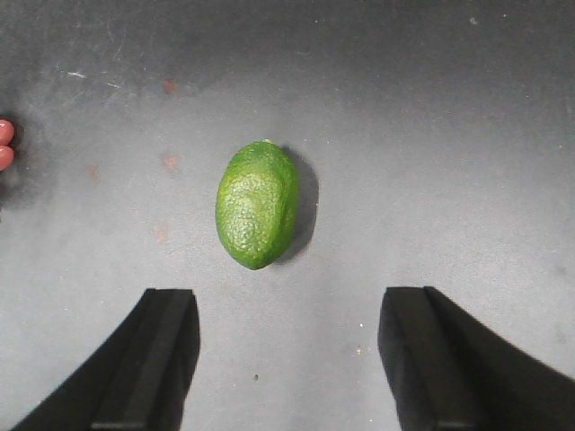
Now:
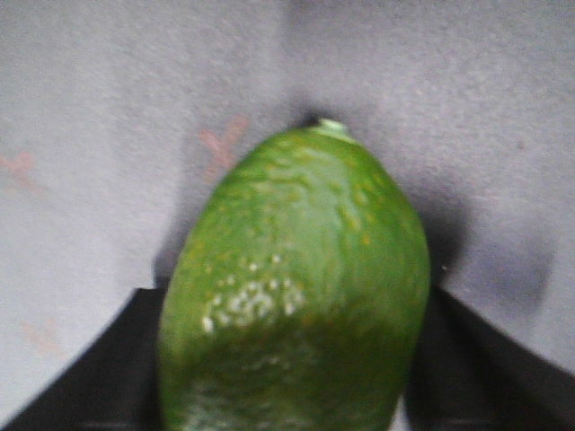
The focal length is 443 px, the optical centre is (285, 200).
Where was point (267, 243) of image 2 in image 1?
[242, 165]
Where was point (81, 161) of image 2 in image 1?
[189, 165]
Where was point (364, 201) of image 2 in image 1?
[271, 159]
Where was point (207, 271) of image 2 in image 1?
[225, 174]
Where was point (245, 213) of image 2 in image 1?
[238, 161]
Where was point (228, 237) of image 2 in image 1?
[232, 166]
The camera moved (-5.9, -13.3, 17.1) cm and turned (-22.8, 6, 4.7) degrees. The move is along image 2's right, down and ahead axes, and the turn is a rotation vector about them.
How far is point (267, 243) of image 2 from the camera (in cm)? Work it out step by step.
Same point in image 1: (242, 165)
Lens distortion: small
Without the rotation = (242, 165) rotated by (22.8, -6, -4.7) degrees = (175, -25)
Shift in y = -25 - 243 = -268 px
Pixels from centre = -25 - 200 = -225 px
Depth = (focal length × move down - pixels from centre × move ahead) / shift = (443 × (-13.3) - (-225) × 17.1) / (-268) = (-5891.9 - (-3847.5)) / (-268) = -2044.4 / (-268) = 7.6 cm
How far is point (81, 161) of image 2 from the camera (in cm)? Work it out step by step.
Same point in image 1: (189, 165)
Lens distortion: small
Without the rotation = (189, 165) rotated by (22.8, -6, -4.7) degrees = (113, -21)
Shift in y = -21 - 161 = -182 px
Pixels from centre = -21 - 200 = -221 px
Depth = (focal length × move down - pixels from centre × move ahead) / shift = (443 × (-13.3) - (-221) × 17.1) / (-182) = (-5891.9 - (-3779.1)) / (-182) = -2112.8 / (-182) = 11.6 cm
